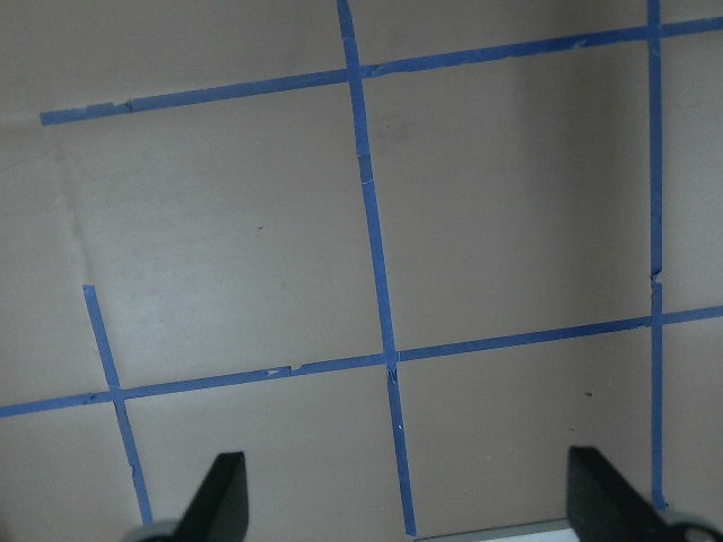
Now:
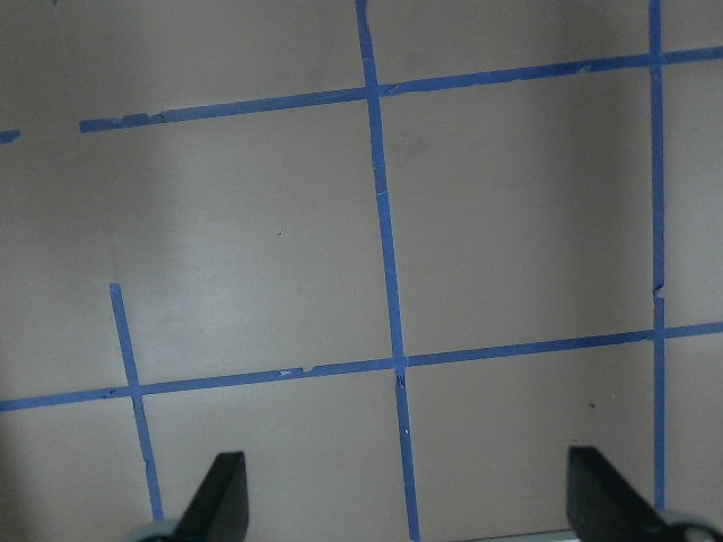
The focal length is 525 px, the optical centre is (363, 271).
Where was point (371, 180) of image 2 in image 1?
[355, 168]
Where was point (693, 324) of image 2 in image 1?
[692, 309]
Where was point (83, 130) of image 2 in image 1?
[44, 122]
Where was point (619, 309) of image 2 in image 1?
[616, 296]
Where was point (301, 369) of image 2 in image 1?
[289, 368]
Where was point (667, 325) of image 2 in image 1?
[665, 311]
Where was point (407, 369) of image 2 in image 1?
[398, 364]
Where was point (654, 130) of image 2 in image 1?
[652, 108]
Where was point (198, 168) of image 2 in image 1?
[170, 161]
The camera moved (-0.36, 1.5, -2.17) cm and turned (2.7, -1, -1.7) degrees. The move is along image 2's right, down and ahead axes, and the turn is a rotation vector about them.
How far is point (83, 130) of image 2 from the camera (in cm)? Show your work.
In image 1: (44, 122)
Lens distortion: small
Without the rotation = (44, 122) rotated by (-2.7, 1, 1.7) degrees = (64, 141)
Parallax in x = 64 - 83 = -19 px
Pixels from centre = 64 - 363 = -299 px
Depth = (focal length × move right - pixels from centre × move ahead) / parallax = (525 × (-0.36) - (-299) × (-2.17)) / (-19) = (-189 - 648.83) / (-19) = -837.83 / (-19) = 44.1 cm
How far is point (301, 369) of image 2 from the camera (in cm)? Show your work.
In image 1: (289, 368)
Lens distortion: small
Without the rotation = (289, 368) rotated by (-2.7, 1, 1.7) degrees = (294, 391)
Parallax in y = 391 - 369 = 22 px
Pixels from centre = 391 - 271 = 120 px
Depth = (focal length × move down - pixels from centre × move ahead) / parallax = (525 × 1.5 - 120 × (-2.17)) / 22 = (787.5 - (-260.4)) / 22 = 1047.9 / 22 = 47.6 cm
